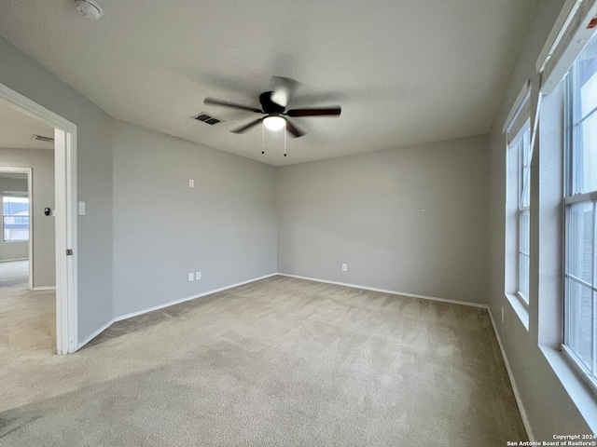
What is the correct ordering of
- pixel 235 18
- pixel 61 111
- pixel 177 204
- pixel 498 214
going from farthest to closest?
pixel 177 204 > pixel 498 214 > pixel 61 111 > pixel 235 18

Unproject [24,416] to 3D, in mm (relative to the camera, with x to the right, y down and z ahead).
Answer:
(-1710, 1209, 1491)

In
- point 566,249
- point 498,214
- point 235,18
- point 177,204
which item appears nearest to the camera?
point 566,249

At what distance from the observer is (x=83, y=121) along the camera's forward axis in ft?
7.76

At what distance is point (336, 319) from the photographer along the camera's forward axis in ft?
9.79

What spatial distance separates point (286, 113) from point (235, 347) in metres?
2.29

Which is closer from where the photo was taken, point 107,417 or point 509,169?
point 107,417

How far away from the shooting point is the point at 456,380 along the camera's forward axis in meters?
1.84

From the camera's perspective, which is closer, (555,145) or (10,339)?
(555,145)

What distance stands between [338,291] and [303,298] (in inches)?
29.0

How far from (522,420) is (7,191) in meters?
11.1

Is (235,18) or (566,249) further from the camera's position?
(235,18)

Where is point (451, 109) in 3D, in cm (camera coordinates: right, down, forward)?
(168, -125, 262)

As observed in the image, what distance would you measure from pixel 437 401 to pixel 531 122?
74.4 inches

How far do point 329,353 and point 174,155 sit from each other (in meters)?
3.29

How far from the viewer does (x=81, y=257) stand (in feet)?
7.70

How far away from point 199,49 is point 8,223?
377 inches

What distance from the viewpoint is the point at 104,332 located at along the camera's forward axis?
260 centimetres

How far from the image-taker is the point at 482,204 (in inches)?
132

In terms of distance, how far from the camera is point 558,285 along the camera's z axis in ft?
4.02

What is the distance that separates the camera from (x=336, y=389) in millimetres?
1752

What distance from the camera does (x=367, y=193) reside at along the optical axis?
4.26 meters

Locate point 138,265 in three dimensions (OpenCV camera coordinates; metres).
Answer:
(-2.09, 0.55, 3.12)
